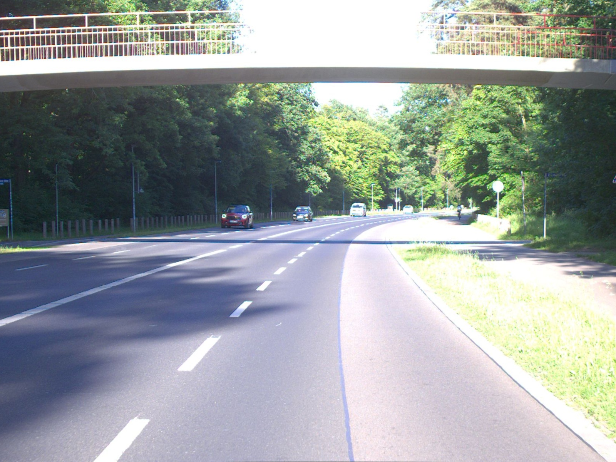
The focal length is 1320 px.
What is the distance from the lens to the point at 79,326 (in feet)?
55.5

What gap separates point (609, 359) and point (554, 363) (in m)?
0.66

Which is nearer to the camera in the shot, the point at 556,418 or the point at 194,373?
the point at 556,418

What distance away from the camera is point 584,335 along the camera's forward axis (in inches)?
574

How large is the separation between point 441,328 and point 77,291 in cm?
830

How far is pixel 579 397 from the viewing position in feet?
35.4

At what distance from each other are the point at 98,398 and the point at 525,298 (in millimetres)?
11158

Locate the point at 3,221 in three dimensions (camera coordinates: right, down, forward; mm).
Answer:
(-14219, -437, 61767)

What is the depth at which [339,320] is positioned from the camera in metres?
17.8

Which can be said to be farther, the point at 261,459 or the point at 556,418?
the point at 556,418

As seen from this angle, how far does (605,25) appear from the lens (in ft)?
150

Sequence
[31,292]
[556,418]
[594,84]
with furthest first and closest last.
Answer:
[594,84], [31,292], [556,418]

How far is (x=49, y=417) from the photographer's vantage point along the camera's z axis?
959cm

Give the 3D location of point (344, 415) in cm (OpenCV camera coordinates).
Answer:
(27, 136, 974)

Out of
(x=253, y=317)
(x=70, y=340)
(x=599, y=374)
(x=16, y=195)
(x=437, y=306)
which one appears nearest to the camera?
(x=599, y=374)

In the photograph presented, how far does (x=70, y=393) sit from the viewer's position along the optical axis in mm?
10817

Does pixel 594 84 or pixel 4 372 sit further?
pixel 594 84

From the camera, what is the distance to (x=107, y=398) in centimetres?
1062

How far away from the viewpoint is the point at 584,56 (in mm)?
44310

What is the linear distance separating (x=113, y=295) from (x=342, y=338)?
760 cm

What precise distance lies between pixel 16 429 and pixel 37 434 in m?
0.21

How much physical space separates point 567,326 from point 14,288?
37.4ft

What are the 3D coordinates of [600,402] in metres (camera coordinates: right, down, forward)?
(2.31, 1.35, 10.42)
